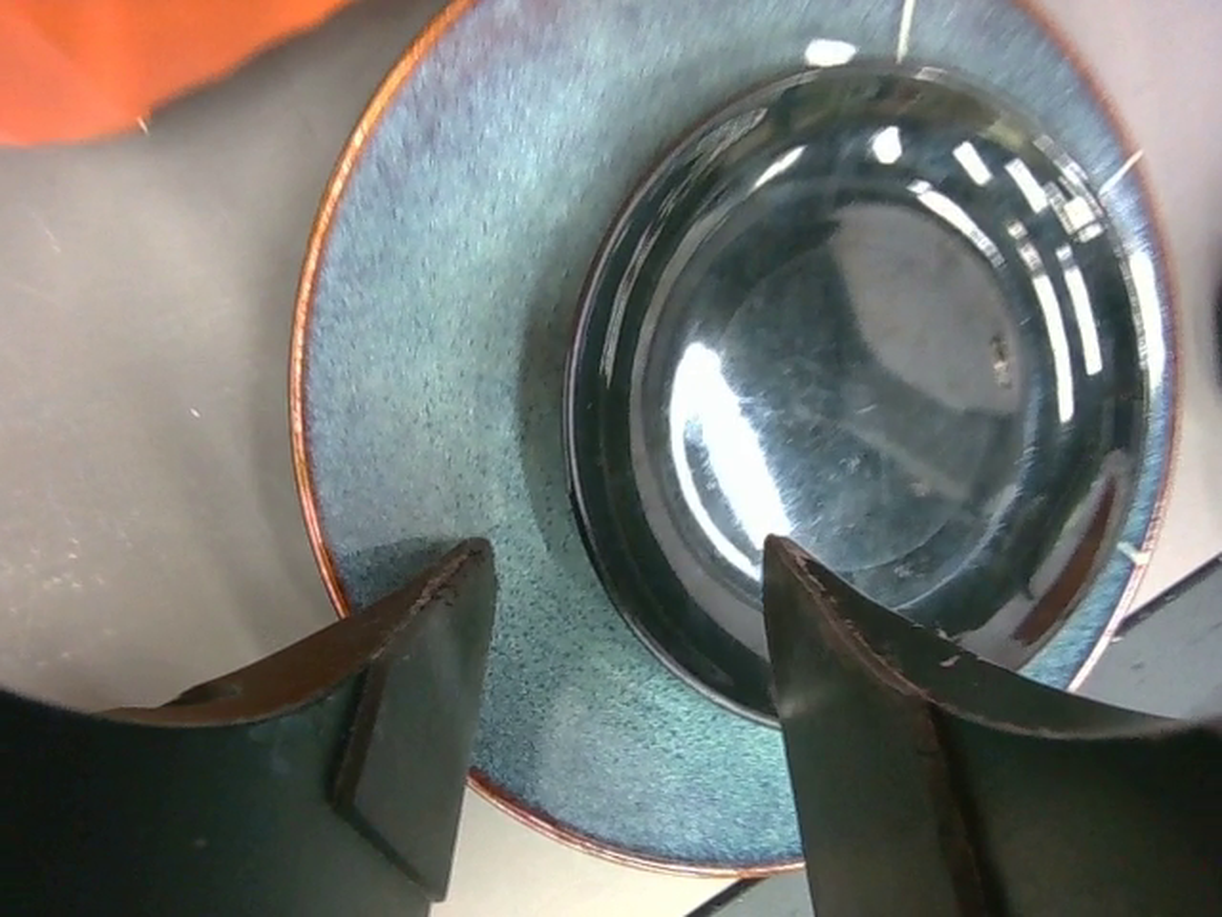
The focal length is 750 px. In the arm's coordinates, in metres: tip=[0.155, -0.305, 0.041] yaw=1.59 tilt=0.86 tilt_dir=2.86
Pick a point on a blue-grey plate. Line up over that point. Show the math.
Blue-grey plate: at (489, 167)
Where the gripper would land: (609, 546)
Error right in the image ≈ -0.025 m
Error up in the image ≈ 0.076 m
Image right, in the arm's axes = (cos(yaw), sin(yaw)) = (cos(1.59), sin(1.59)) = (-0.019, 1.000)
Image up, in the arm's axes = (-sin(yaw), cos(yaw)) = (-1.000, -0.019)
Move = error right × image right + error up × image up = -0.025 × (-0.019, 1.000) + 0.076 × (-1.000, -0.019) = (-0.076, -0.026) m
Goal = tip + move = (0.155, -0.305) + (-0.076, -0.026) = (0.079, -0.331) m
Distance to move = √((-0.076)² + (-0.026)²) = 0.080 m
Lined up already (within 0.02 m)? 0.080 ≥ 0.02, so no
